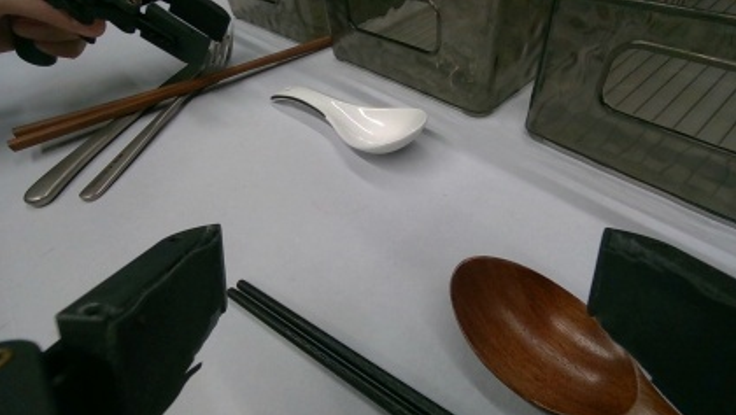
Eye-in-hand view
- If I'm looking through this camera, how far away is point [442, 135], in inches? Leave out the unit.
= 8.8
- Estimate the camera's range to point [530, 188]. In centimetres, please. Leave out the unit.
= 18.8
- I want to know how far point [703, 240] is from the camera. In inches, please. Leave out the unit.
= 6.1
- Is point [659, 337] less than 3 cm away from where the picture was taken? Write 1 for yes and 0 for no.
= 0
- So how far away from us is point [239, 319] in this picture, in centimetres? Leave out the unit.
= 15.9
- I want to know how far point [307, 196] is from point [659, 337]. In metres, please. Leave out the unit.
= 0.163
